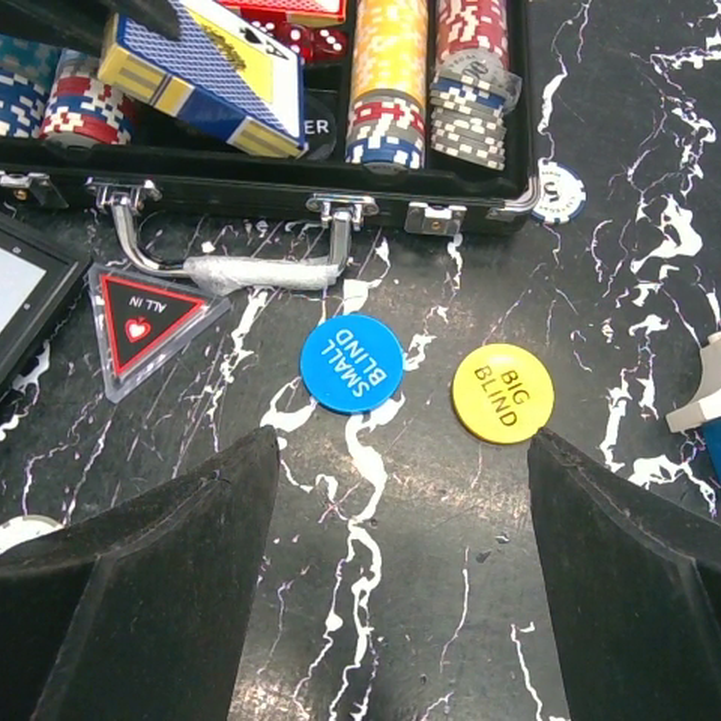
**Tell me the distance from the camera to the chessboard.**
26.6 centimetres

**How far away does the yellow button near (503, 397) sit from the point where this was shot?**
28.8 centimetres

**Could a parallel gripper set to 9 centimetres close around the blue button near (350, 364)? Write 1 for yes and 0 for no.**
1

**What is the depth value of the blue button near (350, 364)?**
28.7 centimetres

**How wide does the hand have to open to take the yellow button near (503, 397)?**
5.0 centimetres

**Need depth of the briefcase from the camera.**
27.5 centimetres

